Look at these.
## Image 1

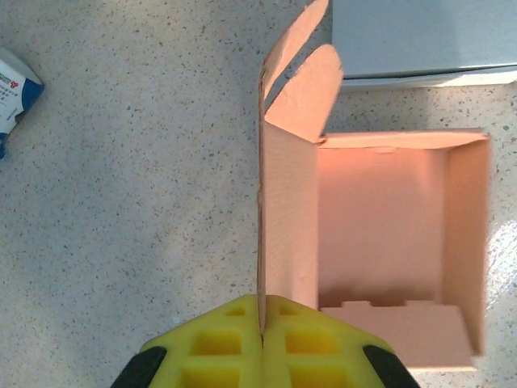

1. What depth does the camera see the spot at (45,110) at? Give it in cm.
35.3
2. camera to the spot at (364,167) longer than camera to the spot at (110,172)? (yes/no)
No
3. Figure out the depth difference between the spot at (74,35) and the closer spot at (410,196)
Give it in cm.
9.3
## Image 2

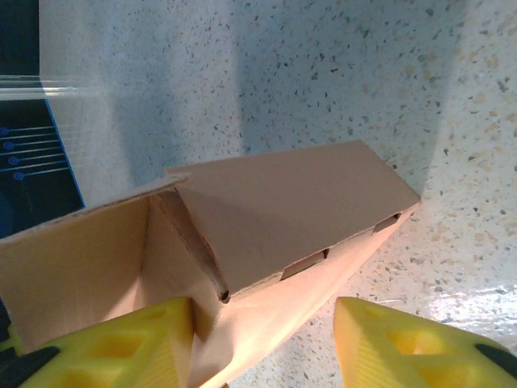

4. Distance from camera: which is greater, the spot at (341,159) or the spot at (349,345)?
spot at (341,159)
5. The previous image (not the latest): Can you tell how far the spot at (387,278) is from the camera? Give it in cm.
25.3
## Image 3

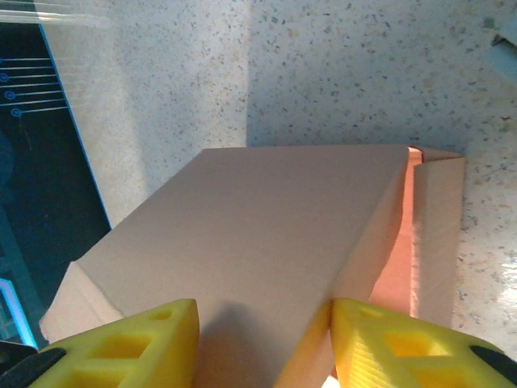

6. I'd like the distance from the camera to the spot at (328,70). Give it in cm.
16.8
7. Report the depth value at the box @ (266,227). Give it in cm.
12.4
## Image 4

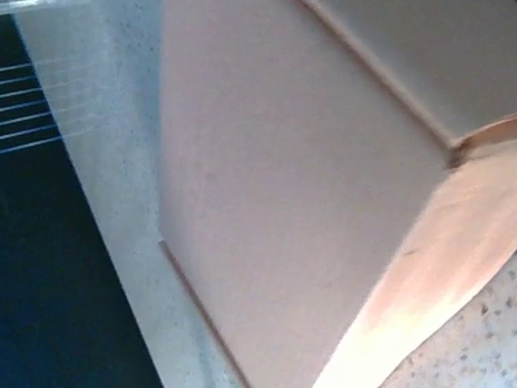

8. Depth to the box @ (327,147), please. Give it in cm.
10.1
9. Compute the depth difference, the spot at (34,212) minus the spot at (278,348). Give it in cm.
54.3
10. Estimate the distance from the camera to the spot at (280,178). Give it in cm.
12.1
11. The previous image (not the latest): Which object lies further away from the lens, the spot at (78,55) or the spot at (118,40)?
spot at (78,55)
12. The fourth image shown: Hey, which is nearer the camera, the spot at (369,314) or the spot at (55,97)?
spot at (369,314)
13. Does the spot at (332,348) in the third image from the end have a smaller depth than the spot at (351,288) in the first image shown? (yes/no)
Yes
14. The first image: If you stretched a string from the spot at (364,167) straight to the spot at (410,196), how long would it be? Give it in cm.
4.2
